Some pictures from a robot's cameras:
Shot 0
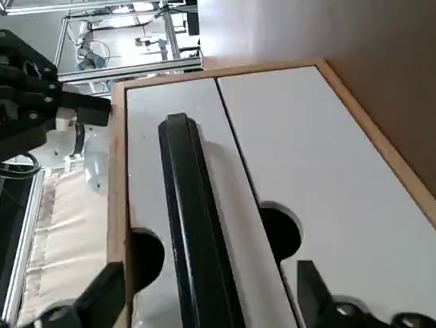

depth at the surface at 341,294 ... 16.2 cm
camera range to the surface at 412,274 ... 16.7 cm
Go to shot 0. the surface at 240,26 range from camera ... 60.8 cm
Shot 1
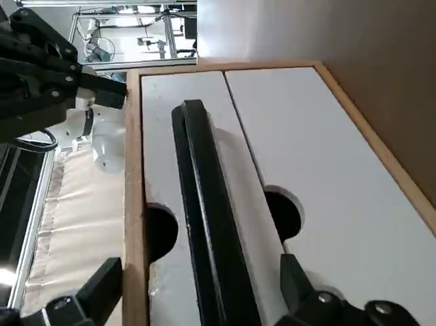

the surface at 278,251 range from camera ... 15.6 cm
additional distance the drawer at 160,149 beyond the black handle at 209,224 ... 7.0 cm
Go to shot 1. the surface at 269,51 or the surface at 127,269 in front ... The surface at 127,269
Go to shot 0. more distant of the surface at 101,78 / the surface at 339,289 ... The surface at 101,78
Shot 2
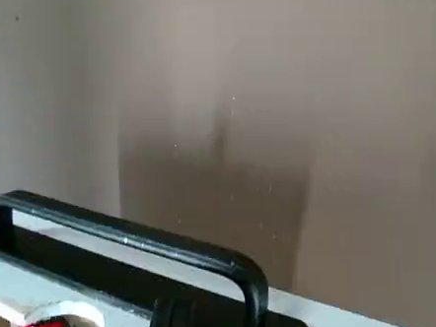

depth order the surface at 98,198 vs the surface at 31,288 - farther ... The surface at 98,198
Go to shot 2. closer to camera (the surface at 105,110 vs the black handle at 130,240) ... The black handle at 130,240
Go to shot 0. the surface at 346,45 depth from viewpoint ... 26.5 cm
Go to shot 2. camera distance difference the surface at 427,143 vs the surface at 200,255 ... 11.4 cm
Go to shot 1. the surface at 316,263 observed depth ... 15.4 cm
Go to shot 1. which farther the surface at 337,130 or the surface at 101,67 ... The surface at 101,67
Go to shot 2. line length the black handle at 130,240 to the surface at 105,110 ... 23.0 cm
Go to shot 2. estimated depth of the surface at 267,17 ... 28.0 cm
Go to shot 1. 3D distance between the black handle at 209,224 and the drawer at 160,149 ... 9.1 cm
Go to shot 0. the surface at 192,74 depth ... 29.8 cm
